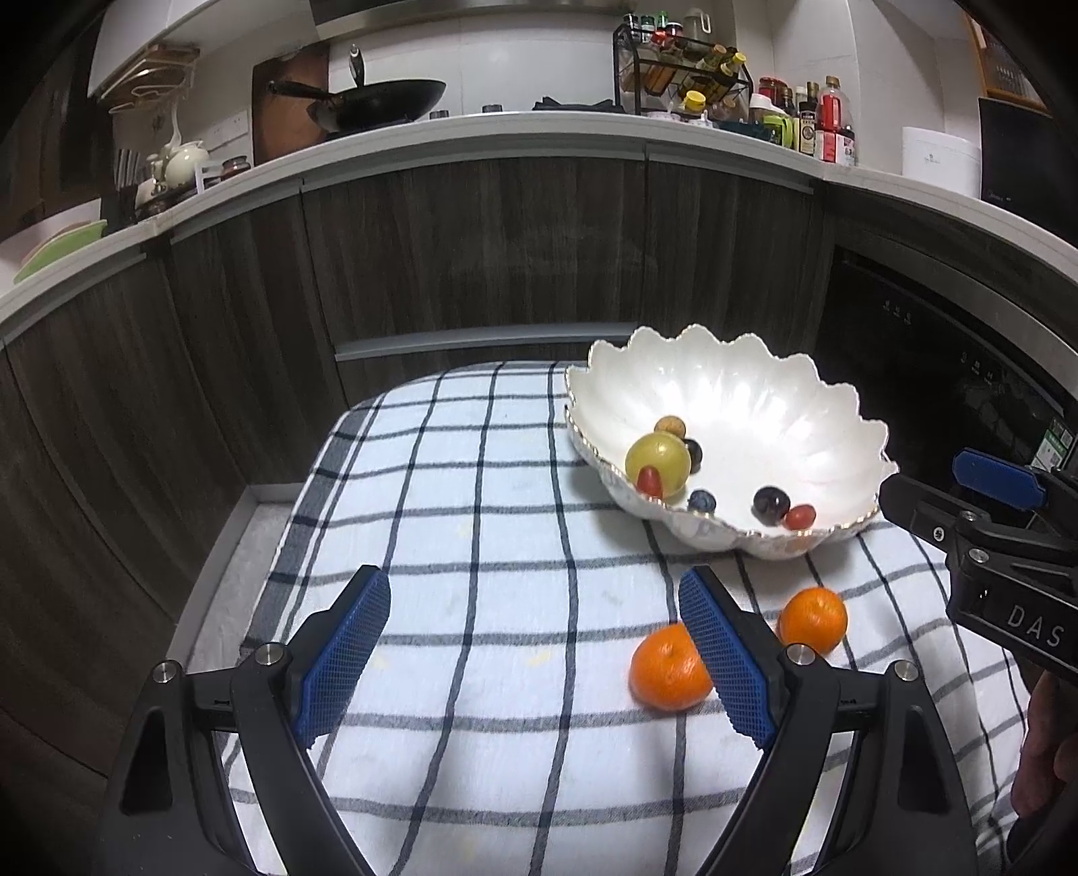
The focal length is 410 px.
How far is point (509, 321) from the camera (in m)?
0.720
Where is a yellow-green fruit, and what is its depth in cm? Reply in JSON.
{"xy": [664, 451], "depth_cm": 27.8}
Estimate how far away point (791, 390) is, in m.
0.359
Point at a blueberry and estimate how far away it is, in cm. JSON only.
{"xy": [769, 503], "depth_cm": 26.4}
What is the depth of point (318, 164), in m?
0.480
